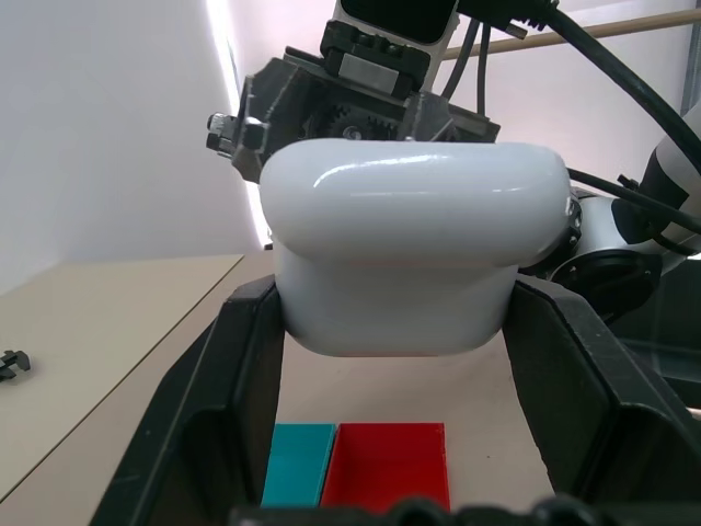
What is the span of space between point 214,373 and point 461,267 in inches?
1.88

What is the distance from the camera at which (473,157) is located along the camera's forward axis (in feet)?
0.235

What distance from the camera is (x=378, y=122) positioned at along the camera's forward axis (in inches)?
6.33

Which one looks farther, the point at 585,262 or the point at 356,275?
the point at 585,262

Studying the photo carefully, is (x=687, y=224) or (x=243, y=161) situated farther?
(x=687, y=224)

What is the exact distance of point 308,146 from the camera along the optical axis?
0.073 meters

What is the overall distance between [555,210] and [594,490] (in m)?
0.044

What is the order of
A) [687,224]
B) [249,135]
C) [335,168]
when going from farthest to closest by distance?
[687,224] > [249,135] > [335,168]

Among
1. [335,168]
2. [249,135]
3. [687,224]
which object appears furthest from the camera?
[687,224]

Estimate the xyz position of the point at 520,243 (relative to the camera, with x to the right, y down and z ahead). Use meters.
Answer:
(0.028, -0.004, 0.071)

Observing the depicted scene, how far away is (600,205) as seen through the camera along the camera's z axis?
0.303m

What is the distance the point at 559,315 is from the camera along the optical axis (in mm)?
74

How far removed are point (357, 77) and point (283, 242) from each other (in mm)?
106

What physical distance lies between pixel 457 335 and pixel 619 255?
24.7 centimetres

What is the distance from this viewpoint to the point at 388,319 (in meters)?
0.089

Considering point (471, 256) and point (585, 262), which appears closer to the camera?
point (471, 256)

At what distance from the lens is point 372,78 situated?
157 mm

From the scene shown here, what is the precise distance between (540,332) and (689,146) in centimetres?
15.5

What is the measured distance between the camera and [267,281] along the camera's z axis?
9.6cm

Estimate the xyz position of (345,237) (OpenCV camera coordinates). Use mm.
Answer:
(0, -5, 70)

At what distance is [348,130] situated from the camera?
0.531 ft

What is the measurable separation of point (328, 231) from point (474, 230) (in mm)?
24

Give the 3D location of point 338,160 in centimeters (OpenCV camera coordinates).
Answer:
(-0.2, -1.7, 7.0)
